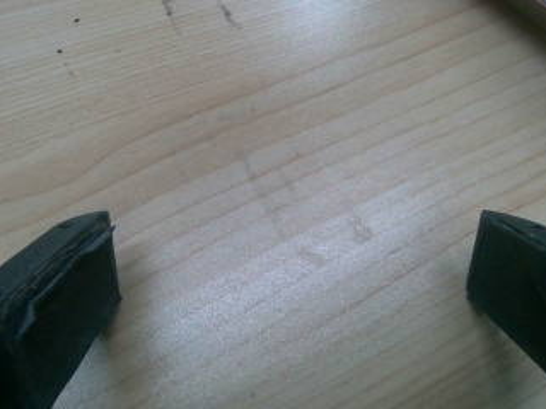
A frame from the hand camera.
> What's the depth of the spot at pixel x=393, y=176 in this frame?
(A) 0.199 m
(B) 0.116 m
(B)
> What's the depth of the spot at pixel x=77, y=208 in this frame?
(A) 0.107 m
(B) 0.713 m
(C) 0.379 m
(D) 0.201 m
(A)
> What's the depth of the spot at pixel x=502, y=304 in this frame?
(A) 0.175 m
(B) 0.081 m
(B)
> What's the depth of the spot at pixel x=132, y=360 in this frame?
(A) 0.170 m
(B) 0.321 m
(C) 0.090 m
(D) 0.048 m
(C)
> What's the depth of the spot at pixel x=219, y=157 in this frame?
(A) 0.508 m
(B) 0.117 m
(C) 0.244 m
(B)
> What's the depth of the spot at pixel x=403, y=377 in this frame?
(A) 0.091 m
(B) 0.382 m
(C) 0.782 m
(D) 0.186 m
(A)
